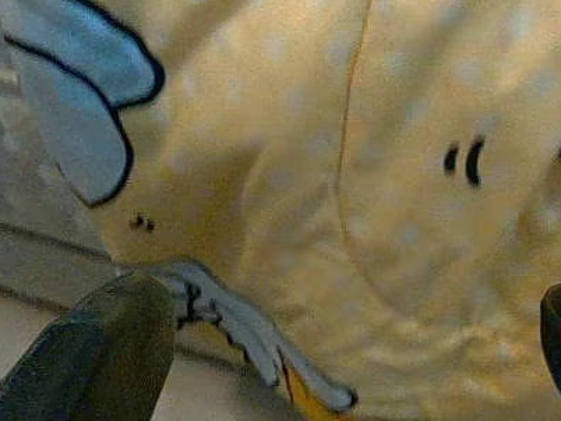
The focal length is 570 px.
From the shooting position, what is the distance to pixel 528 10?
224mm

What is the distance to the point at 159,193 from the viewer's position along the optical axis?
1.090 ft

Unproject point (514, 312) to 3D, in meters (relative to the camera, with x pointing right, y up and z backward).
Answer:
(0.131, -0.058, -0.303)

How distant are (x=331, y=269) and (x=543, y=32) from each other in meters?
0.159

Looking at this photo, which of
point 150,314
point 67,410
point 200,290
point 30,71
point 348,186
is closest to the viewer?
point 67,410

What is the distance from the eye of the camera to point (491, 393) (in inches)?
13.91

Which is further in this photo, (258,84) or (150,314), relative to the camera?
(258,84)

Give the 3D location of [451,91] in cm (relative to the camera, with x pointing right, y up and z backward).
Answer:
(7.3, 5.1, -24.0)

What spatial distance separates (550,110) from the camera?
231 millimetres

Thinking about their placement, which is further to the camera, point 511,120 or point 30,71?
point 30,71

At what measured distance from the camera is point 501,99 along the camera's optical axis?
0.772ft

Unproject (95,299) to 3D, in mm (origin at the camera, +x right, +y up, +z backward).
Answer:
(-28, -14, -87)

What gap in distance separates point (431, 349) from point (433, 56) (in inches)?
7.32

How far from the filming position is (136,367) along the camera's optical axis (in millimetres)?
82

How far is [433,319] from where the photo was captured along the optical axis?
12.73 inches

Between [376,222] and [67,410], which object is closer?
[67,410]

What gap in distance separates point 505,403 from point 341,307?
0.136m

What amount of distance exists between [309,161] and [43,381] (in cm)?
21.6

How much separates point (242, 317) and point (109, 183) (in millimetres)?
157

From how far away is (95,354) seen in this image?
0.072 metres

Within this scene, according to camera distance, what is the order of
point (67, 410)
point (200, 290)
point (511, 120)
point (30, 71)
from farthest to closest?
point (200, 290) > point (30, 71) > point (511, 120) > point (67, 410)

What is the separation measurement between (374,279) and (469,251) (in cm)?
5.5

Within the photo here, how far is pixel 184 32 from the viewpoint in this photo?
0.272 meters
